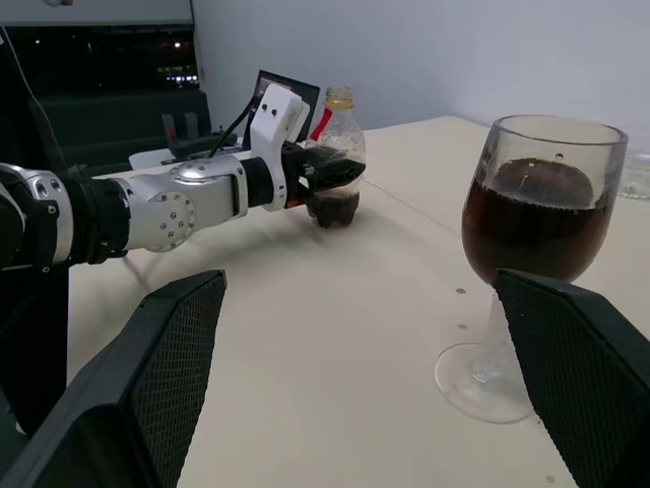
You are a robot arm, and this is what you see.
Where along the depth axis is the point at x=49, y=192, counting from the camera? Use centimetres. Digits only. 27.2
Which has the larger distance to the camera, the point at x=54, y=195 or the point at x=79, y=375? point at x=54, y=195
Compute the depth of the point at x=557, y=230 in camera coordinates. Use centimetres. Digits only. 19.3
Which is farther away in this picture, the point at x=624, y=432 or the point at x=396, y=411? point at x=396, y=411
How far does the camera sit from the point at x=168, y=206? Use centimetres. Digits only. 33.8
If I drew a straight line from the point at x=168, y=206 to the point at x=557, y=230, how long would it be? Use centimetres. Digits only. 28.5
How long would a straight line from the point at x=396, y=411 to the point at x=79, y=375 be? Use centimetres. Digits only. 24.2
